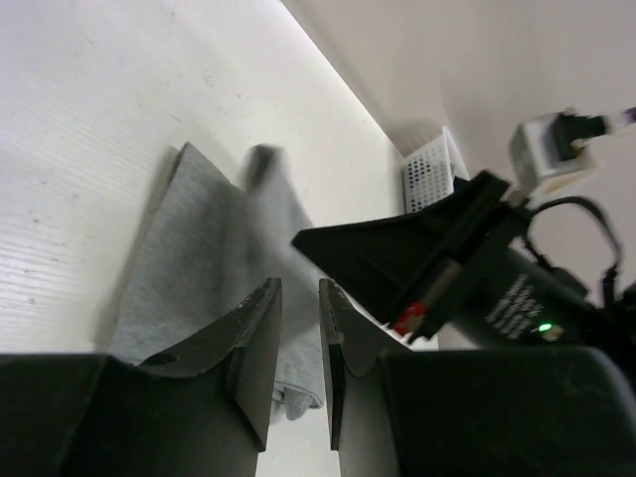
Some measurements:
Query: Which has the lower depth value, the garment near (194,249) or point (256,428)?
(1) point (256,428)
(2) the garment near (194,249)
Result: 1
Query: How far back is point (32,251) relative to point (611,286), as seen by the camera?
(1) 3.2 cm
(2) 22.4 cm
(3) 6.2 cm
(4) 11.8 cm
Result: 1
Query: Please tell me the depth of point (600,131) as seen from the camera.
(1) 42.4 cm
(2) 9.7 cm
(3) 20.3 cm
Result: 3
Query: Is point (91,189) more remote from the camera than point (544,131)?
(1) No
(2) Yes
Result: 2
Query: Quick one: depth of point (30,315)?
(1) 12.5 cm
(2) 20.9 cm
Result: 2
